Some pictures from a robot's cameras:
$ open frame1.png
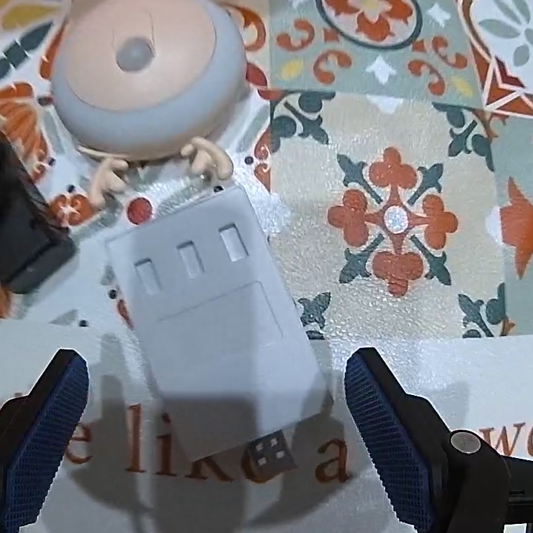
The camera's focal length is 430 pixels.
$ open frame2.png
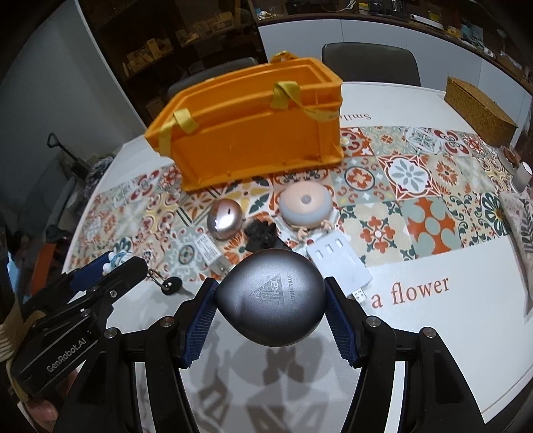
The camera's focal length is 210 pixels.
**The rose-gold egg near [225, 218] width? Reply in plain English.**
The true width of the rose-gold egg near [225, 218] is 53 mm.

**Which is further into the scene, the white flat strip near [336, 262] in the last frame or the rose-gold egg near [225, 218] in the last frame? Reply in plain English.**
Of the pair the white flat strip near [336, 262] in the last frame and the rose-gold egg near [225, 218] in the last frame, the one farther out is the rose-gold egg.

